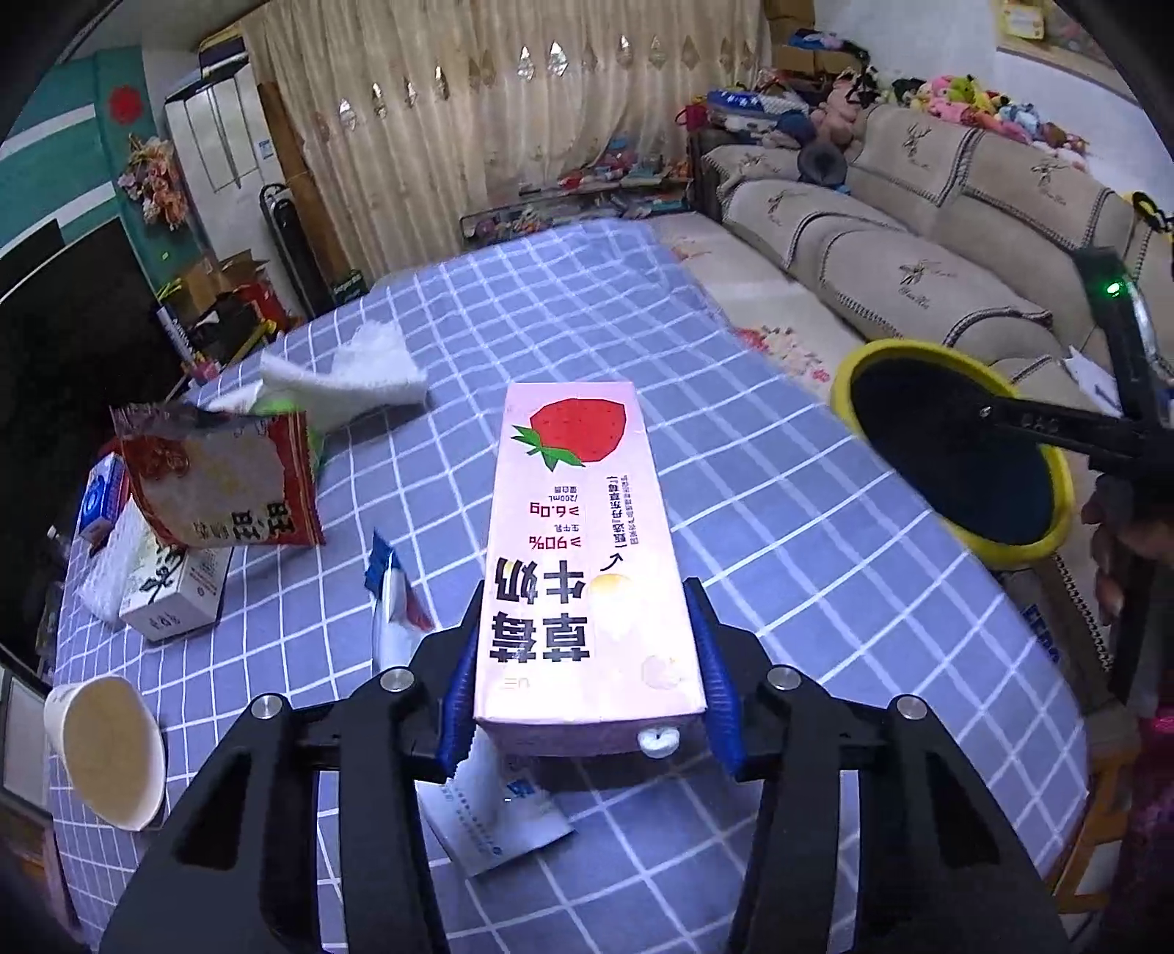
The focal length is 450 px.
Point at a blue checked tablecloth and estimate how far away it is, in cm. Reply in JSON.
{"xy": [770, 514], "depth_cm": 17.2}
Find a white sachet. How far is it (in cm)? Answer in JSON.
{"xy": [492, 815], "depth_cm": 9.8}
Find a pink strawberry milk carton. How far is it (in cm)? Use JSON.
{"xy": [584, 558], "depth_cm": 11.0}
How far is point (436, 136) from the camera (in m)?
1.864
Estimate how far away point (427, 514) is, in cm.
19.6
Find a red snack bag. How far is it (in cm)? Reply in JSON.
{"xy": [221, 485], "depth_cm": 15.2}
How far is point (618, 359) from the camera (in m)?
0.253
